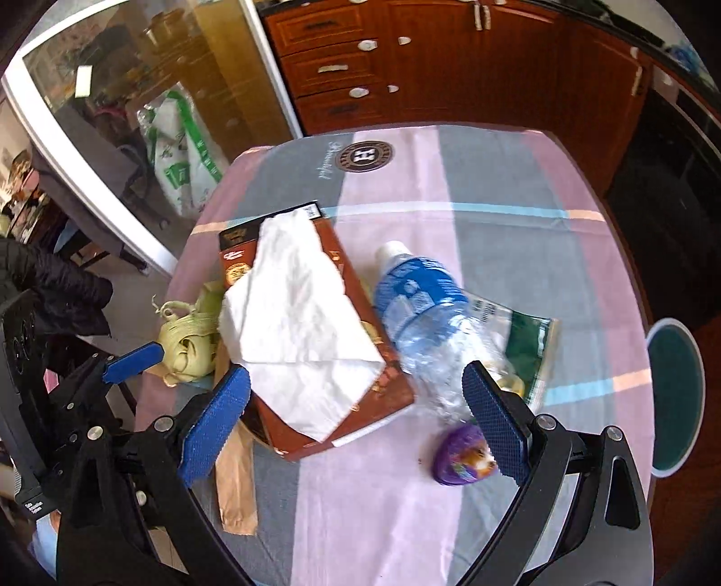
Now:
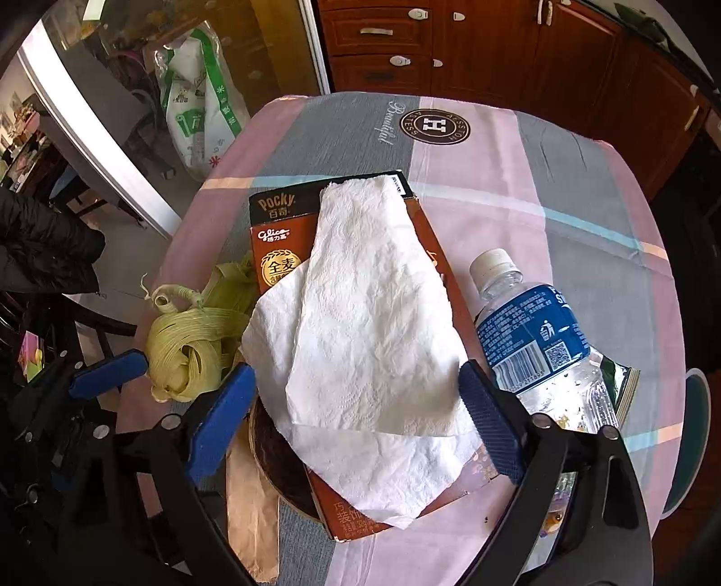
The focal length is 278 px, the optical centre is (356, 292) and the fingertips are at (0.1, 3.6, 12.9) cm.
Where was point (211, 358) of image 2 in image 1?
[202, 347]
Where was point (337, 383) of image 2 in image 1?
[269, 335]
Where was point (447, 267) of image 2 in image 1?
[345, 259]
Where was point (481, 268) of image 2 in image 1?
[380, 256]
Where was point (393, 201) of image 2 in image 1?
[302, 223]
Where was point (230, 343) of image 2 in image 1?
[215, 336]
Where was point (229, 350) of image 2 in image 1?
[215, 341]
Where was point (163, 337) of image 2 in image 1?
[169, 335]
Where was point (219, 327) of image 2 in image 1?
[207, 326]
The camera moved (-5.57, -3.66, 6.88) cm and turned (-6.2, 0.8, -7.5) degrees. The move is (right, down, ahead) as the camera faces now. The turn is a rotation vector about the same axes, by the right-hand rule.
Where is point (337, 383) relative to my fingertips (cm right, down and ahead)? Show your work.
In image 1: (269, 335)
Lens distortion: small
With the camera's turn undone = (269, 335) rotated by (6.2, -0.8, 7.5) degrees = (263, 293)
Shift in y = 293 - 383 = -90 px
Pixels from centre = 293 - 292 = 1 px
Depth = (focal length * move down - pixels from centre * move ahead) / shift = (278 * (-3.66) - 1 * 6.88) / (-90) = (-1017.48 - 6.88) / (-90) = -1024.36 / (-90) = 11.4 cm
Right of the camera: about -0.8 cm
Down from the camera: about 3.9 cm
From the fingertips = (right, down, depth) - fingertips = (-0.8, 3.9, 11.4) - (0.1, 3.6, 12.9) = (-0.9, 0.3, -1.5) cm
Between the fingers? yes
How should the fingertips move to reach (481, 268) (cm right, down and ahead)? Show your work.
In image 1: (380, 256)
Lens distortion: too large to triangulate
Depth by eye: about 16.7 cm
Right of the camera: about 8.1 cm
Down from the camera: about -1.5 cm
From the fingertips = (right, down, depth) - fingertips = (8.1, -1.5, 16.7) - (0.1, 3.6, 12.9) = (8.0, -5.1, 3.8) cm
Between the fingers? no
